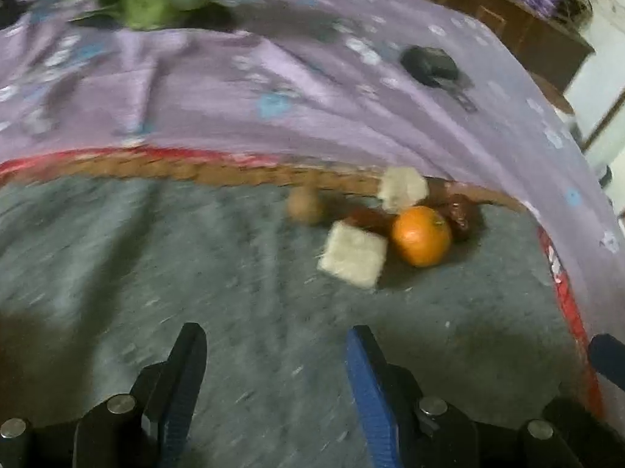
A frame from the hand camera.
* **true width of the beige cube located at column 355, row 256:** 29 mm.
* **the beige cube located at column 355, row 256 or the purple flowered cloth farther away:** The purple flowered cloth.
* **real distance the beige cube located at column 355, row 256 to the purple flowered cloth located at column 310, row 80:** 174 mm.
